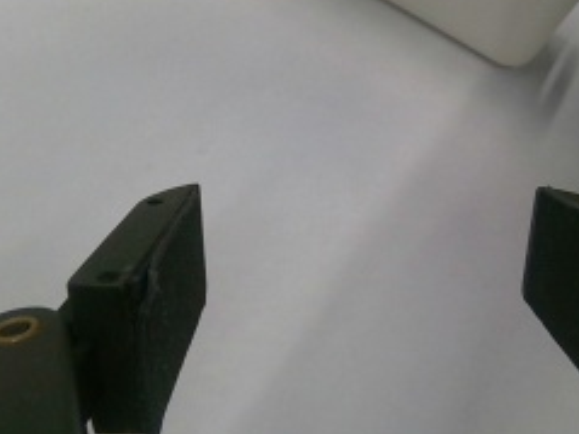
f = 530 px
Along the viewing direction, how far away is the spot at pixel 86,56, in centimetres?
26.9 cm
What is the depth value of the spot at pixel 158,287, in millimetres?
79 mm
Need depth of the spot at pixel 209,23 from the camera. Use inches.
11.9 in
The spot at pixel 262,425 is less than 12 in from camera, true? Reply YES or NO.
YES
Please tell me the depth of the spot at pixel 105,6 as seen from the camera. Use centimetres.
29.3 cm
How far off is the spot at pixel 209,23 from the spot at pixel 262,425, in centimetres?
22.1 cm
